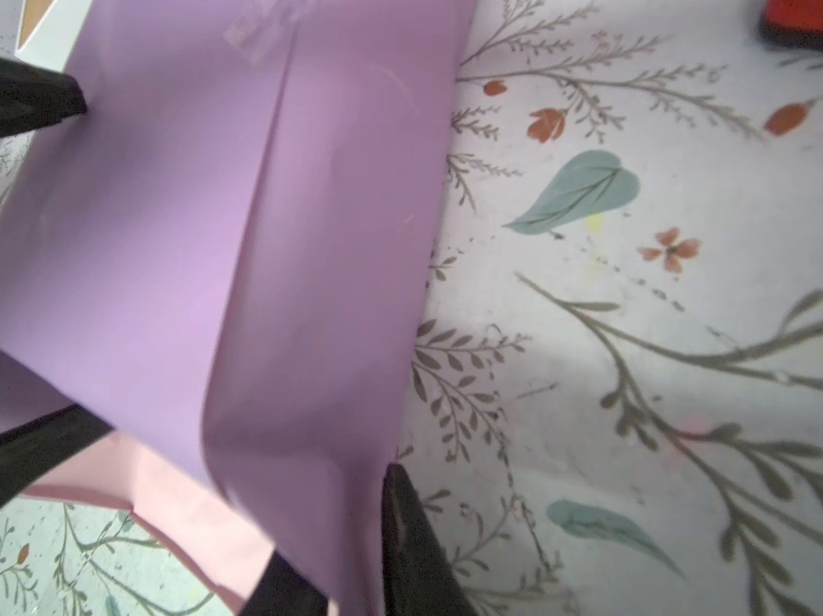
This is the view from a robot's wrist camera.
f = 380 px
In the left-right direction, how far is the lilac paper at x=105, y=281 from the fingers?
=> 0.052 m left
